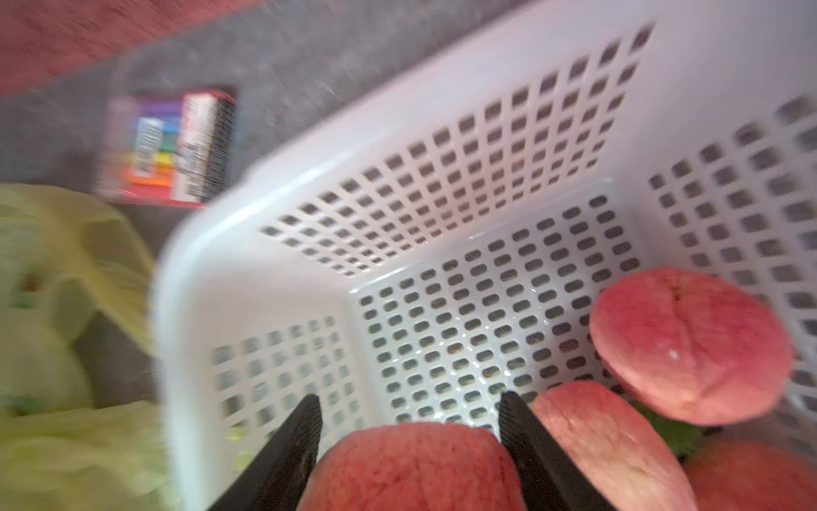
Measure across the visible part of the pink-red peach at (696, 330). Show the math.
Actual span: about 5.6 cm
Edges: (657, 411), (721, 280)
Apparent span = sqrt((721 - 657)^2 + (411 - 280)^2) = 146 px
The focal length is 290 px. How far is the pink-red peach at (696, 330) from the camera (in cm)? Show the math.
Distance from the camera = focal length * actual span / apparent span = 290 * 5.6 / 146 = 11.1 cm
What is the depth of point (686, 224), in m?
0.132
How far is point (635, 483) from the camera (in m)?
0.106
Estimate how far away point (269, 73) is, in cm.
25.3
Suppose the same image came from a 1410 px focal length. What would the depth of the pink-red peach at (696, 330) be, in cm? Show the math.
Distance from the camera = focal length * actual span / apparent span = 1410 * 5.6 / 146 = 54.1 cm
